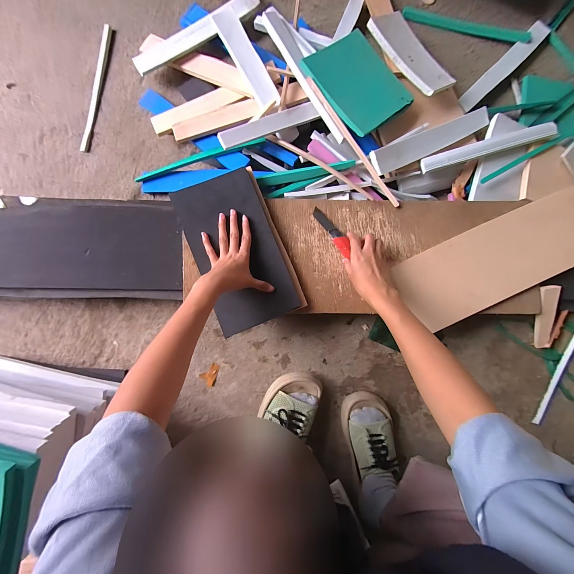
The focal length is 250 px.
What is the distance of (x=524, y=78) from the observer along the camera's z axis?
0.572 metres

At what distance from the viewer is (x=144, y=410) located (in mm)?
250

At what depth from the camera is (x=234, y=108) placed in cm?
52.9

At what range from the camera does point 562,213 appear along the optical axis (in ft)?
1.559

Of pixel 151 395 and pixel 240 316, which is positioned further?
pixel 240 316

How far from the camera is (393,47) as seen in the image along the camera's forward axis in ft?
1.677

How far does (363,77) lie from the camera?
494 millimetres

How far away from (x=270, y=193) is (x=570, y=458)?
900 mm

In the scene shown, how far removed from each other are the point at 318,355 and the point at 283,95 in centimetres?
54.0

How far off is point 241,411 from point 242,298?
0.891 ft

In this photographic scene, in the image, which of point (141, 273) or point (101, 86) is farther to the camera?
point (101, 86)

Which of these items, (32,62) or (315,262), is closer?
(315,262)

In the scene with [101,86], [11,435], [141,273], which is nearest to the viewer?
[11,435]

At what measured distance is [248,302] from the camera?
0.451 metres

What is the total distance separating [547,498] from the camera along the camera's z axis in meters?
0.198

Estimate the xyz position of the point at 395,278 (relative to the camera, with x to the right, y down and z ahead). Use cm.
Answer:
(21.3, -1.7, 49.5)

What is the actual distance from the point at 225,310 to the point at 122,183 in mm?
380

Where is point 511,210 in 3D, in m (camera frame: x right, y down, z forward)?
(0.438, -0.149, 0.492)

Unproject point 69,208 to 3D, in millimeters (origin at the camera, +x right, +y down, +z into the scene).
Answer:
(-423, -153, 490)

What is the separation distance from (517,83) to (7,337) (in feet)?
4.123

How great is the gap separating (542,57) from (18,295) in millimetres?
1238

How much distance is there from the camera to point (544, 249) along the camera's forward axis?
0.478 meters

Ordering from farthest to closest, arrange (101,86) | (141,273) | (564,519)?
1. (101,86)
2. (141,273)
3. (564,519)
